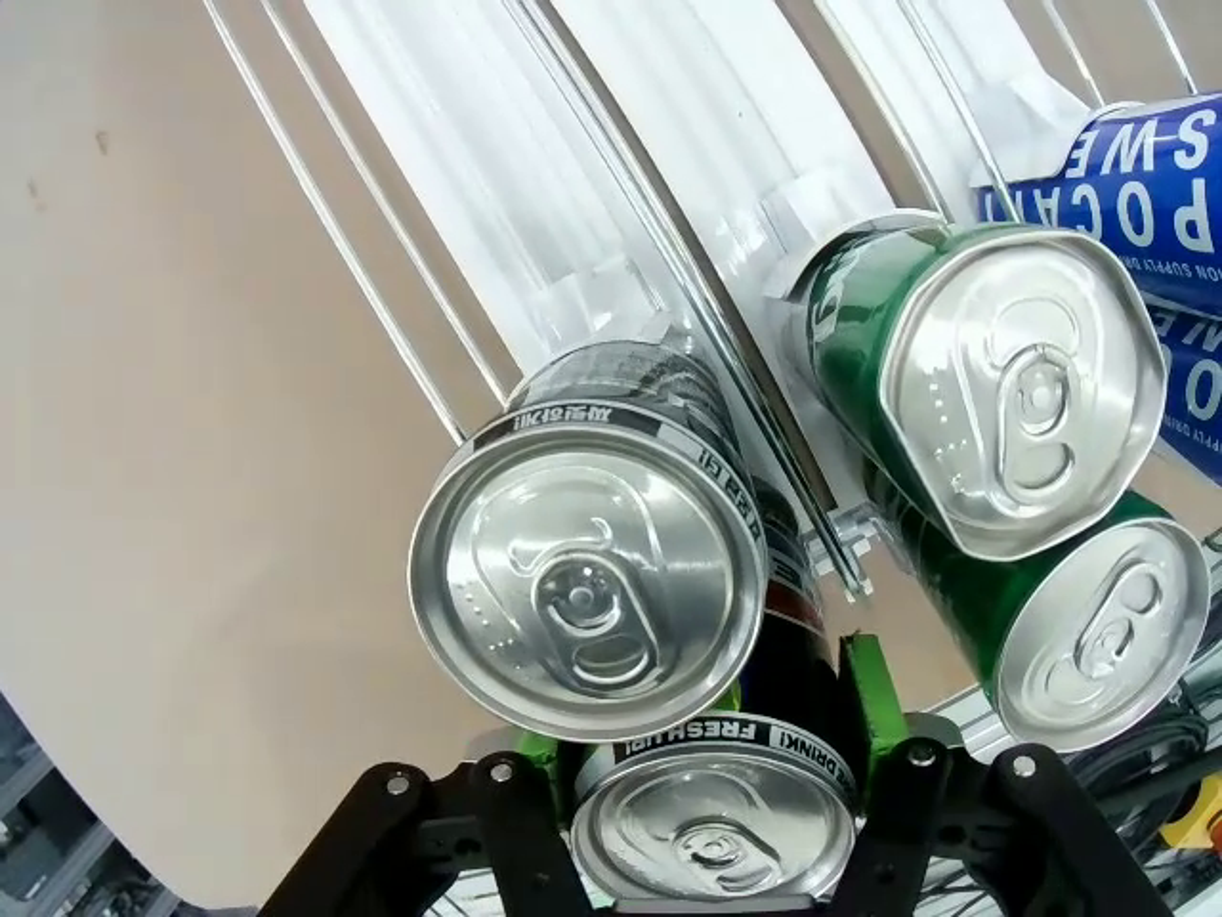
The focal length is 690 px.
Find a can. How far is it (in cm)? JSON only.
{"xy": [587, 574], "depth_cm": 9.5}
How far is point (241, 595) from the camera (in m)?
0.287
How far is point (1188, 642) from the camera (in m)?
0.100
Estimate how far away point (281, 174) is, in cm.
22.6
